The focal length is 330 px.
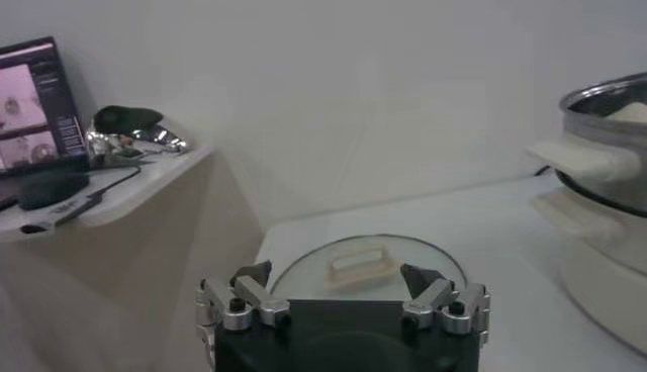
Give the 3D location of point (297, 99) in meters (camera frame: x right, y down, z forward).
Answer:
(-0.054, -0.173, 0.654)

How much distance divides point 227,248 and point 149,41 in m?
0.458

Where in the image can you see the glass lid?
(363,265)

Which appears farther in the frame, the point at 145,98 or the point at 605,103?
the point at 145,98

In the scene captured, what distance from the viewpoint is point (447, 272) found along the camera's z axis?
1.546ft

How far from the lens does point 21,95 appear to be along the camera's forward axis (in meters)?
0.647

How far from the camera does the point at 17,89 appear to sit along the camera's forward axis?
64.5 cm

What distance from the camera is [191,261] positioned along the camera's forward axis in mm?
796

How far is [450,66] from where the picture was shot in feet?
2.040

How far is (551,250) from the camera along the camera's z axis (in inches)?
18.47

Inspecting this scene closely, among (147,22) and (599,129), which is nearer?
(599,129)

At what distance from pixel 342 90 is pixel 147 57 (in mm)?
383

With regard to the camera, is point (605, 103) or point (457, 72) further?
point (457, 72)

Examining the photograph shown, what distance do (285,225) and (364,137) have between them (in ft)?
0.813

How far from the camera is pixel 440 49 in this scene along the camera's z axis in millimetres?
613

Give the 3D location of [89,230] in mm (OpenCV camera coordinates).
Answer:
(-557, 103, 779)

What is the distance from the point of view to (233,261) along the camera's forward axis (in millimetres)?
792

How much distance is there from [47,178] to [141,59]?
0.958 feet
